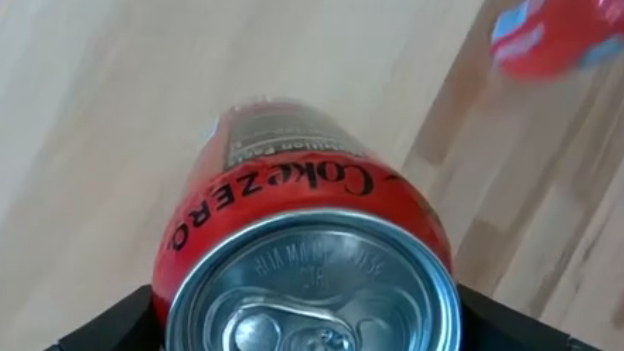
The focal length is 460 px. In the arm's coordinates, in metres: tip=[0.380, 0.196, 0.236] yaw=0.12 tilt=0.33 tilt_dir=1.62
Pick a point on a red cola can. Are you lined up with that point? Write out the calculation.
Red cola can: at (306, 299)
Going straight down, the gripper lands at: (300, 308)
Error right in the picture ≈ -0.002 m
Error up in the picture ≈ 0.007 m
Picture right, in the arm's axes = (cos(yaw), sin(yaw)) = (cos(0.12), sin(0.12)) = (0.993, 0.120)
Picture up, in the arm's axes = (-sin(yaw), cos(yaw)) = (-0.120, 0.993)
Move = error right × picture right + error up × picture up = -0.002 × (0.993, 0.120) + 0.007 × (-0.120, 0.993) = (-0.003, 0.007) m
New position = tip + move = (0.380, 0.196) + (-0.003, 0.007) = (0.377, 0.203) m
Length of the move = √((-0.003)² + 0.007²) = 0.008 m
Lined up (within 0.02 m)? 0.008 < 0.02, so yes
